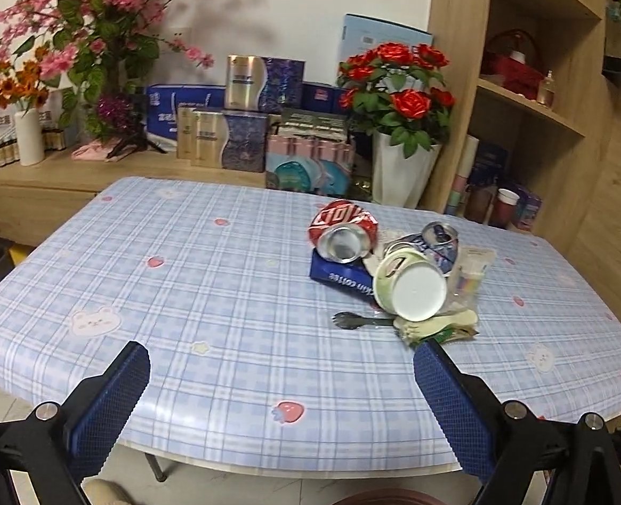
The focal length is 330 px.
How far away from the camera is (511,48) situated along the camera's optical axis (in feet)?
2.50

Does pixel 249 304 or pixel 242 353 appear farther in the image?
pixel 249 304

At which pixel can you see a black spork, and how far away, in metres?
[356, 320], 0.408 metres

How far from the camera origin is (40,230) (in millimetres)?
779

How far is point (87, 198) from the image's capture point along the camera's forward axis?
724 millimetres

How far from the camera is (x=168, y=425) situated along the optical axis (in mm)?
251

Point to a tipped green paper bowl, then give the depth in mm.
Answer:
[410,286], 370 mm

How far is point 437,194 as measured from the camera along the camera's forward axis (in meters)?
0.79

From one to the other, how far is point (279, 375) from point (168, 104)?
91.9 centimetres

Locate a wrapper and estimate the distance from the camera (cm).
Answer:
[439,326], 37.2 cm

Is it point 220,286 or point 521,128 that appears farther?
point 521,128

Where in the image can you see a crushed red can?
(343, 232)

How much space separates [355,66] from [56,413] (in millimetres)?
820

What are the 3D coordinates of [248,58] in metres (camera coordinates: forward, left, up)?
(0.760, 0.156, 0.522)

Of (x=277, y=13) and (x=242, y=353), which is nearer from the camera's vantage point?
(x=242, y=353)

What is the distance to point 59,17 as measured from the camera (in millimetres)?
535

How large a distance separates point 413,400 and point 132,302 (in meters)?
0.35

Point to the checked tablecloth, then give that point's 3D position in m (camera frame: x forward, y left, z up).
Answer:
(175,267), at (0.441, 0.192, -0.022)

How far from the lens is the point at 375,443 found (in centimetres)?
27.2

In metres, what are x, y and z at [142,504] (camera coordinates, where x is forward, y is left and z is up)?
(0.483, 0.345, -0.552)

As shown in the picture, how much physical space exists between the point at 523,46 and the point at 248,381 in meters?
1.20

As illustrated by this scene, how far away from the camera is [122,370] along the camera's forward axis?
0.08m

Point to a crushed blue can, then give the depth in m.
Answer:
(434, 240), 0.450 m
